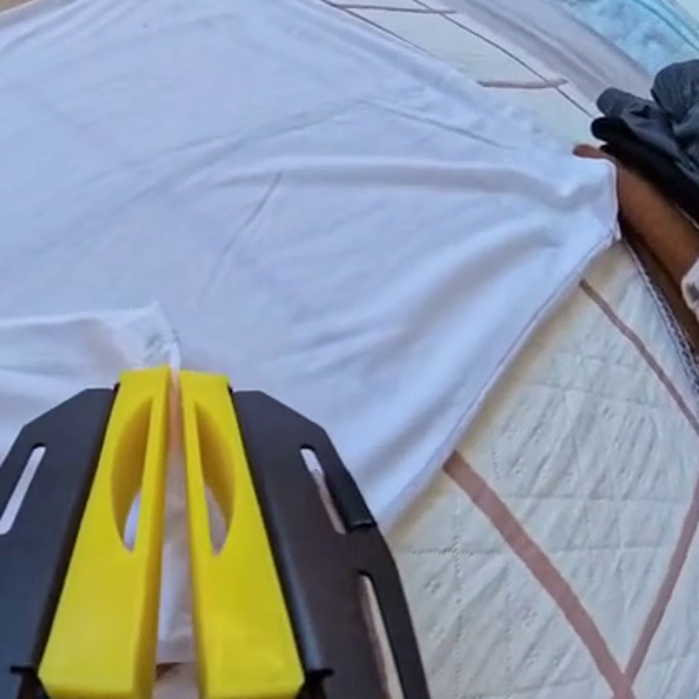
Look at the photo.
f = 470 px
camera depth of the spot at (324, 306): 0.23 m
sensor-to-spot at (50, 271) distance: 0.19 m
the spot at (362, 404) depth estimate: 0.20 m
closer one (the spot at (467, 336), the spot at (476, 671)): the spot at (476, 671)
the spot at (296, 232) distance to camera: 0.25 m
the spot at (257, 249) observed depth: 0.23 m
